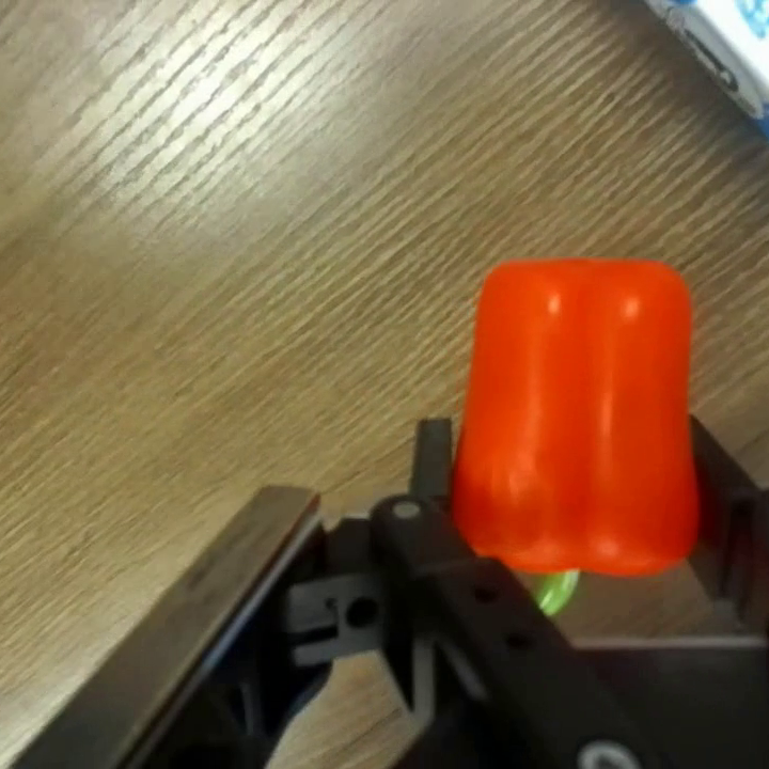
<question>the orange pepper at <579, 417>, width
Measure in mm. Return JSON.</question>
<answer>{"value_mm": 42}</answer>
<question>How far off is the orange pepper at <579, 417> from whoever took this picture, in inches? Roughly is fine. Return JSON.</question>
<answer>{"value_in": 6}</answer>
